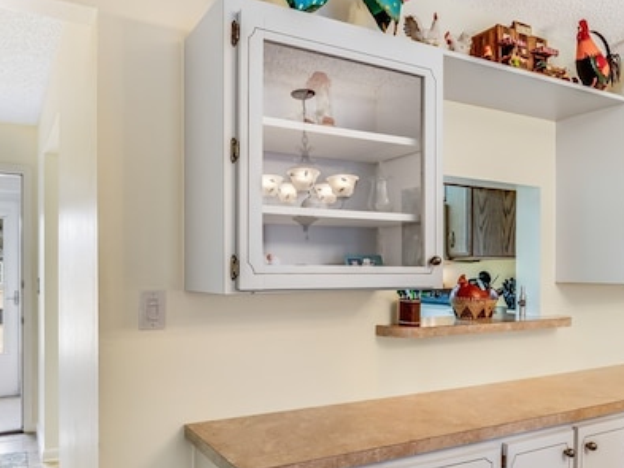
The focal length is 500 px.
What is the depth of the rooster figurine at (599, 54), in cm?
224.8
